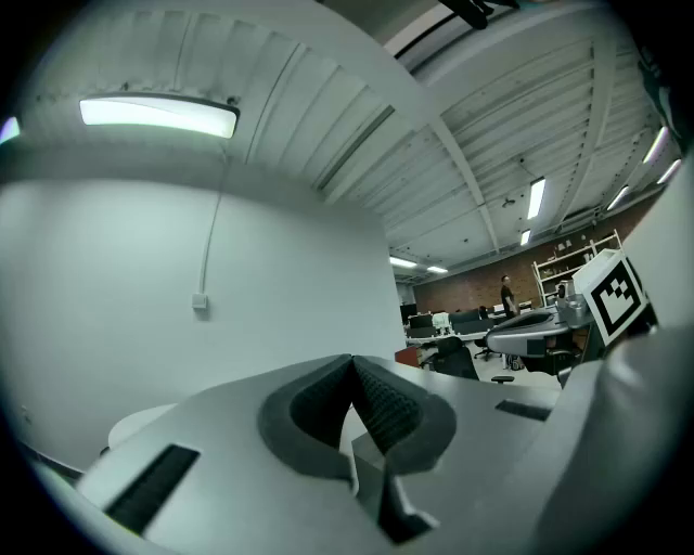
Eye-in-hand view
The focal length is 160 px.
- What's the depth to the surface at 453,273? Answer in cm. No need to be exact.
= 464
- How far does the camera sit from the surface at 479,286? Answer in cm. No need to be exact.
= 416
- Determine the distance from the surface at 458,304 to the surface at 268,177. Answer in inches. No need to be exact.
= 214
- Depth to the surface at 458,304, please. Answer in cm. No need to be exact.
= 441
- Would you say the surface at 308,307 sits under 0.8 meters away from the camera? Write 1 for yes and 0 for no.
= 0
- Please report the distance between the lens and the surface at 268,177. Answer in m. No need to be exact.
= 1.33
